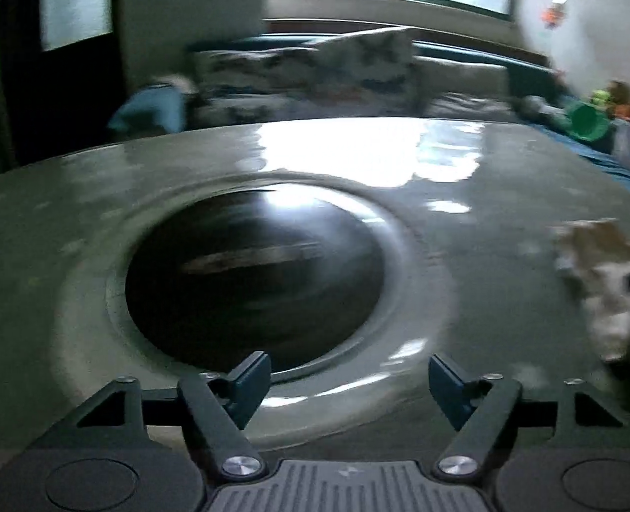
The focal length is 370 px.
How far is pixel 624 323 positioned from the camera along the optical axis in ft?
0.65

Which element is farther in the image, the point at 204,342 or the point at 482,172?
the point at 482,172

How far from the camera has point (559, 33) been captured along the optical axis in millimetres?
1871

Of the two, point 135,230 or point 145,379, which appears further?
point 135,230

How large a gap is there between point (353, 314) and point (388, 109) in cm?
175.6

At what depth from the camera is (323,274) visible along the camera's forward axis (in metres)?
0.28

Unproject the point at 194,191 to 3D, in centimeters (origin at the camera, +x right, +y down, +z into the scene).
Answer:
(-13.1, -7.0, 38.0)

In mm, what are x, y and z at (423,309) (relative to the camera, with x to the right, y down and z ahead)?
(75, 38, 248)

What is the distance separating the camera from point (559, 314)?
23.9 centimetres

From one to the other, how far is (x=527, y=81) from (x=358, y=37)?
1.19m

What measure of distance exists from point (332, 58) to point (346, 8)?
0.93 m

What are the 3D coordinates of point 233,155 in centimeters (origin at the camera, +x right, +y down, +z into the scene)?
(-10.5, -12.8, 45.3)

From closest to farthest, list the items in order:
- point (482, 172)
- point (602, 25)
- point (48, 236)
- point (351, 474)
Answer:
point (351, 474)
point (48, 236)
point (482, 172)
point (602, 25)

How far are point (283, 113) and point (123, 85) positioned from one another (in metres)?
1.07

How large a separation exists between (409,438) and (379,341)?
0.07m

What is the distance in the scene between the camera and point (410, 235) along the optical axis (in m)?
0.32

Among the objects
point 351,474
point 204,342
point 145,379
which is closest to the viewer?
point 351,474

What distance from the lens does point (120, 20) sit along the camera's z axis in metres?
1.49

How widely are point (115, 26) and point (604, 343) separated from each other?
2330mm

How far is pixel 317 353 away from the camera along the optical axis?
220mm

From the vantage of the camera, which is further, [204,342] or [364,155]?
[364,155]

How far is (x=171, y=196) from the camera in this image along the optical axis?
1.224ft

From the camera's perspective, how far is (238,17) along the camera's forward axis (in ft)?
5.40
